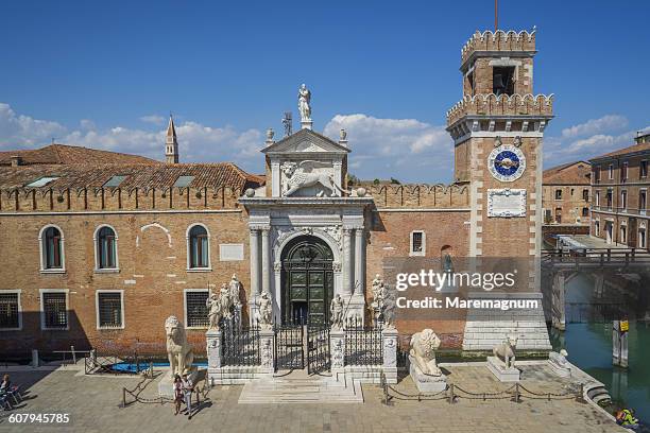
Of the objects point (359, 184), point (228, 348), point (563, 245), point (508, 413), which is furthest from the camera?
point (563, 245)

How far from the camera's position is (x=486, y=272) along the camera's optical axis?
2330 centimetres

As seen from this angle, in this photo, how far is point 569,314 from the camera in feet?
109

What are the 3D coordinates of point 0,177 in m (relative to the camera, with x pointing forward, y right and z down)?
(26.59, -17.61, -2.10)

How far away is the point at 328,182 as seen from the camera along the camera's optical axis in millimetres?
22859

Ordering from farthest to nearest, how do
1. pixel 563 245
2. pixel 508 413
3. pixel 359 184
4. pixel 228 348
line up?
pixel 563 245
pixel 359 184
pixel 228 348
pixel 508 413

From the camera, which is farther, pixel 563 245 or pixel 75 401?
pixel 563 245

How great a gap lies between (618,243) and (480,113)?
90.2 ft

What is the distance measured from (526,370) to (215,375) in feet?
42.5

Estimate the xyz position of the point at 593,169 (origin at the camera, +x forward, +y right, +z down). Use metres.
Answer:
(48.19, 26.37, -4.65)

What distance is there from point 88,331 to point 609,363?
26.6m

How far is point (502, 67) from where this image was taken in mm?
23188

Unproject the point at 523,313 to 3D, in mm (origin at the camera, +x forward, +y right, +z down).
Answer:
(23406, 9462, 4642)

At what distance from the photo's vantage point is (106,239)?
934 inches

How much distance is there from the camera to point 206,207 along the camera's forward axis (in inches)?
920

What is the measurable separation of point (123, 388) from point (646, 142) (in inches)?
1715

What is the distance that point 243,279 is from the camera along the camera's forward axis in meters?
23.6

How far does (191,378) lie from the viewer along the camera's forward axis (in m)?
19.1

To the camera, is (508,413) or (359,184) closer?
(508,413)

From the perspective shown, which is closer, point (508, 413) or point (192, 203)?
point (508, 413)

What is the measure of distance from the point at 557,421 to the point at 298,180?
1398 cm

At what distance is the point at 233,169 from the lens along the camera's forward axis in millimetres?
26984

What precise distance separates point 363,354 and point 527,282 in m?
8.99
